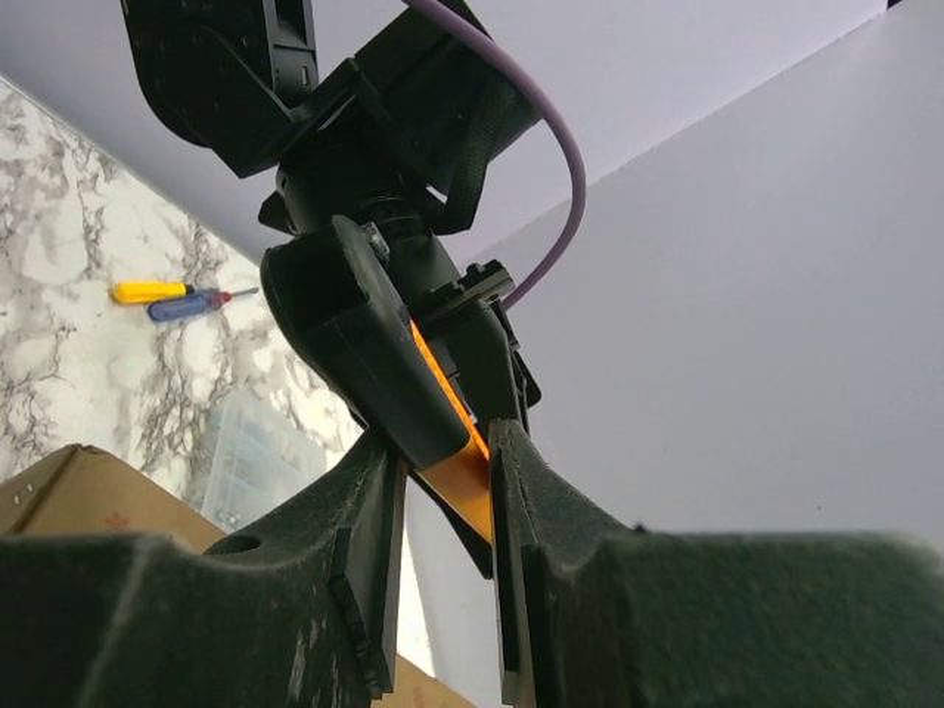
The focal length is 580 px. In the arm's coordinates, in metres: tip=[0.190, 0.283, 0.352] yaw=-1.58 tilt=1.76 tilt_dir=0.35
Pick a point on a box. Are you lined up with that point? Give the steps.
Box: at (80, 490)
Going straight down, the gripper lands: left of the picture
Error right in the picture: about -0.010 m (as if seen from straight overhead; perspective puts the point's pixel right of the landing spot)
Error up in the picture: about 0.097 m
Picture right, in the arm's axes = (cos(yaw), sin(yaw)) = (cos(-1.58), sin(-1.58)) = (-0.009, -1.000)
Picture up, in the arm's axes = (-sin(yaw), cos(yaw)) = (1.000, -0.009)
Move = error right * picture right + error up * picture up = -0.010 * (-0.009, -1.000) + 0.097 * (1.000, -0.009) = (0.097, 0.009) m
New position = tip + move = (0.190, 0.283) + (0.097, 0.009) = (0.287, 0.292) m
Distance to move = sqrt(0.097^2 + 0.009^2) = 0.097 m
Lined up (within 0.02 m)? 0.097 >= 0.02, so no
